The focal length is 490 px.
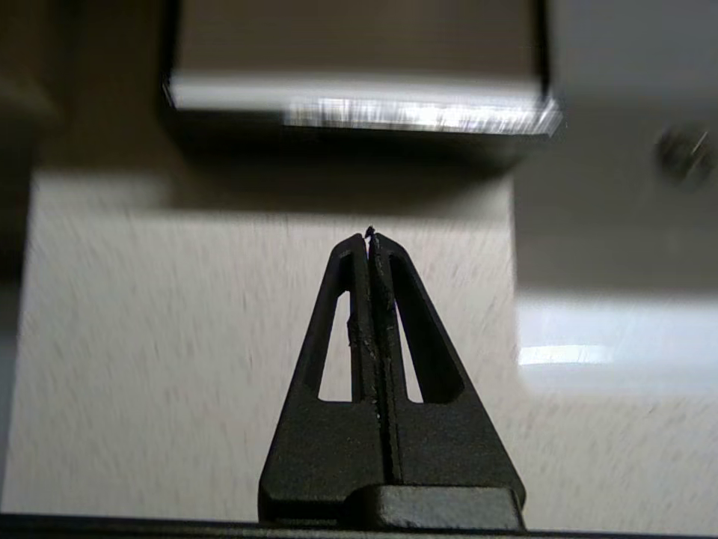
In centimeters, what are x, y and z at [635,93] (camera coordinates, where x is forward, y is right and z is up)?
(49.9, 27.4, 17.4)

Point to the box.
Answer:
[357,98]

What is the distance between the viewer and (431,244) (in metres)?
0.320

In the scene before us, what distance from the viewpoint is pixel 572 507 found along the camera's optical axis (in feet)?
0.969

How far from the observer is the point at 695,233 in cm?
47.7

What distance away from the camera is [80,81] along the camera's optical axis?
1.033 ft

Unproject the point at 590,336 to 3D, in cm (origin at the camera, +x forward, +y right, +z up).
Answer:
(43.6, 20.2, -5.9)

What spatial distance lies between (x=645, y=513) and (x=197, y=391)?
10.96 inches

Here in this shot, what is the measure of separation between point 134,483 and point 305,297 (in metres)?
0.154

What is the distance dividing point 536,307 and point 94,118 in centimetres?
38.0

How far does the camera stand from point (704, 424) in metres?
0.304

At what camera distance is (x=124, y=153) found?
31.0 cm

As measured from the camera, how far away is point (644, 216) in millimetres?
476

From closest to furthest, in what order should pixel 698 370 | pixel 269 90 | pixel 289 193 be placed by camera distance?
pixel 269 90 < pixel 289 193 < pixel 698 370

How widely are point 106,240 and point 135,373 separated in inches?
3.44

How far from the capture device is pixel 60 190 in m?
0.304

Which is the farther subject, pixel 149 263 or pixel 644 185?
pixel 644 185

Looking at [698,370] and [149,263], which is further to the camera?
[698,370]
